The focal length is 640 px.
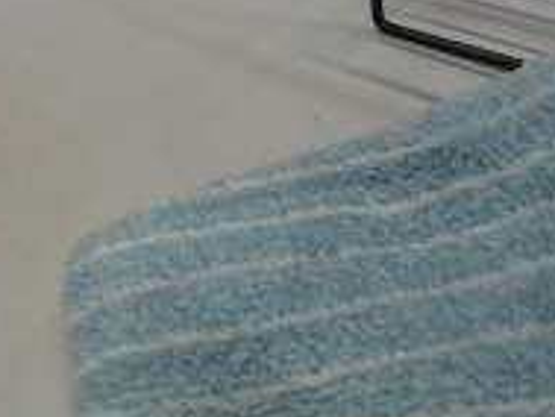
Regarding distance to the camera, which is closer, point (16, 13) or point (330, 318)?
point (330, 318)

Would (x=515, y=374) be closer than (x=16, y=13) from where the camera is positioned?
Yes

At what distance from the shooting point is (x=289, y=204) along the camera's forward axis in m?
0.182

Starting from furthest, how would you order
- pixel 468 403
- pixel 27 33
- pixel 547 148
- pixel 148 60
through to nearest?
pixel 27 33 → pixel 148 60 → pixel 547 148 → pixel 468 403

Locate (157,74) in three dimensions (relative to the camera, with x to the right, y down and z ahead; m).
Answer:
(-0.049, -0.053, 0.254)

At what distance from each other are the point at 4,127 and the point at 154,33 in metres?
0.076

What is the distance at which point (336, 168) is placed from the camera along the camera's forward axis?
184 mm

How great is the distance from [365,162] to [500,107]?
37 mm

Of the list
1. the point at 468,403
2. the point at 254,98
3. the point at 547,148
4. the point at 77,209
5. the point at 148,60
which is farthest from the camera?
the point at 148,60

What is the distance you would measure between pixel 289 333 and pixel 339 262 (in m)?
0.024

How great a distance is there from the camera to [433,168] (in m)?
0.178

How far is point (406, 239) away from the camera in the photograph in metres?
0.172

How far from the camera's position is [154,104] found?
0.794 ft

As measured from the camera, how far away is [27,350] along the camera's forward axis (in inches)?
6.85

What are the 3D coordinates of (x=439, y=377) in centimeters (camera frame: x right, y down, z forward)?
(3.7, 3.9, 15.0)

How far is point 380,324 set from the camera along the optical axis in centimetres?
15.9

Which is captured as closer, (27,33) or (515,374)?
(515,374)

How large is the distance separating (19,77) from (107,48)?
1.58 inches

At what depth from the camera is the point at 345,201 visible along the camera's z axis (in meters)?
0.181

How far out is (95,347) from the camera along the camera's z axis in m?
0.163

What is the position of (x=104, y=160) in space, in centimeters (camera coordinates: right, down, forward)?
(-6.2, -1.7, 22.5)

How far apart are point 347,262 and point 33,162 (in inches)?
5.00

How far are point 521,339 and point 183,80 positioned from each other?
0.156m
